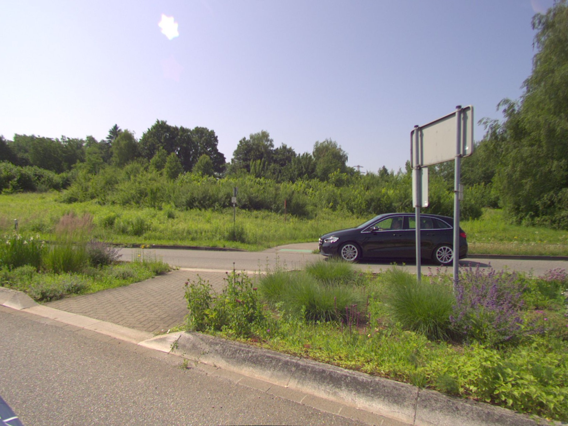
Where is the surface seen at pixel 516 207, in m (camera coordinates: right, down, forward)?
(17.62, -0.43, 28.07)

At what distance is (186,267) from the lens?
924 cm

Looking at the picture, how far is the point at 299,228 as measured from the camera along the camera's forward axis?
22139 mm

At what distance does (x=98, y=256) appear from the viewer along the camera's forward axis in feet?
27.8

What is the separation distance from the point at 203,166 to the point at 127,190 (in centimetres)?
4796

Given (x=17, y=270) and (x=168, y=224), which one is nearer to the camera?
(x=17, y=270)

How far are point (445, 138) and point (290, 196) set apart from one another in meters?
20.6

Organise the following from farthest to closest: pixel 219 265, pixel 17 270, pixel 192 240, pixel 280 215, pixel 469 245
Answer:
pixel 280 215 > pixel 192 240 > pixel 469 245 > pixel 219 265 > pixel 17 270

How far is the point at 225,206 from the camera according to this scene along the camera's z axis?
91.9ft

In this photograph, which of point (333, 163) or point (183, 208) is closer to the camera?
point (183, 208)

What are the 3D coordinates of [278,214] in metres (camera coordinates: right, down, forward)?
(-0.46, 0.12, 27.17)

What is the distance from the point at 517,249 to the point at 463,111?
9.46 meters

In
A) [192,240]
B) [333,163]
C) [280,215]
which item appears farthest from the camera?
[333,163]

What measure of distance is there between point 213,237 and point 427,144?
1184 cm

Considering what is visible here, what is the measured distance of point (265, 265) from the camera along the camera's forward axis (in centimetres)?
993

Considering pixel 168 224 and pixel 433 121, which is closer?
pixel 433 121

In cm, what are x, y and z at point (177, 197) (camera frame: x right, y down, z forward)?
(-871, -122, 2835)

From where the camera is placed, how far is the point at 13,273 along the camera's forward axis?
6503 millimetres

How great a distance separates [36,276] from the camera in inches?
254

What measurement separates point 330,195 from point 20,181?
4058 centimetres

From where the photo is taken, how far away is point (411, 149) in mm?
7278

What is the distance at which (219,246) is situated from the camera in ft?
47.2

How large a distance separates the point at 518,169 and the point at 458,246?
25.7 metres
